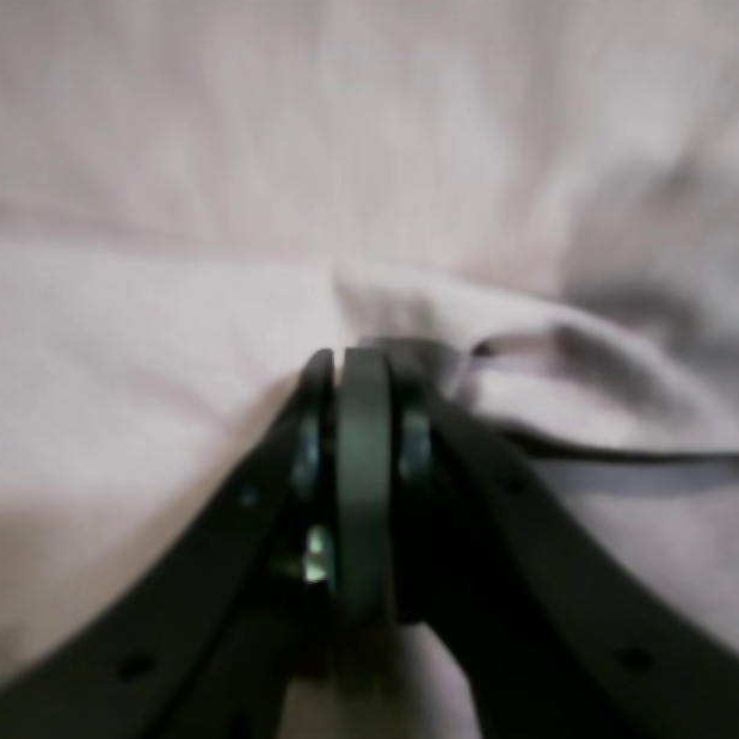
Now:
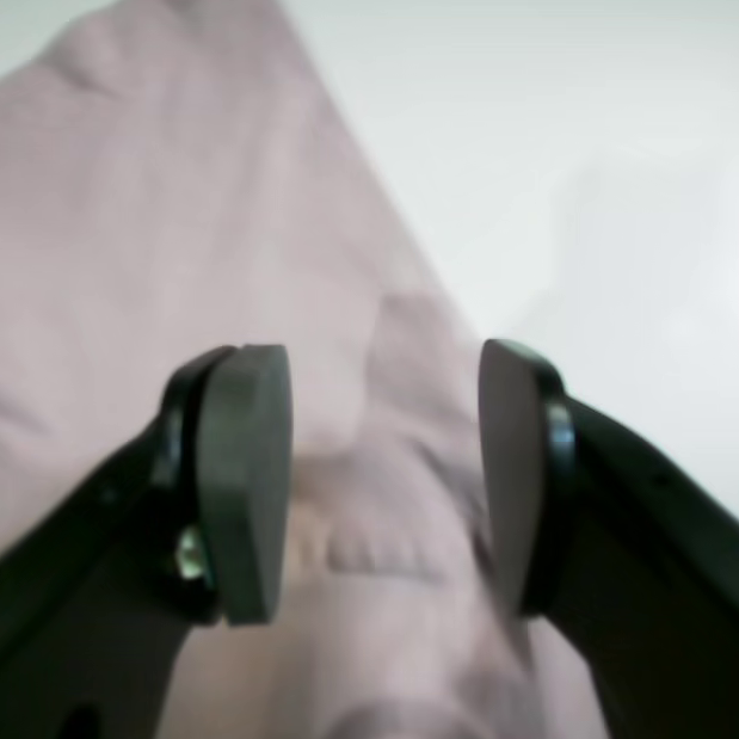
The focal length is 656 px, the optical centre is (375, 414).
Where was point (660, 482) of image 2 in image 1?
on the gripper
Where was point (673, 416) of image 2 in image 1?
out of view
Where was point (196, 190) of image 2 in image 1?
out of view
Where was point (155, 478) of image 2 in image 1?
on the gripper
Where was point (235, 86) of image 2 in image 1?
out of view
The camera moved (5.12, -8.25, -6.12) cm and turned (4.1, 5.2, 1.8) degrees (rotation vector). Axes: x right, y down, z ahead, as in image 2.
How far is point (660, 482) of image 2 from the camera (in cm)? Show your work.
Same point in image 1: it moves with the camera, so can't triangulate
Estimated depth ≈ 7.9 cm
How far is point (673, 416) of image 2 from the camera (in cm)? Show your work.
Same point in image 1: out of view, so can't triangulate
Estimated depth ≈ 20.0 cm
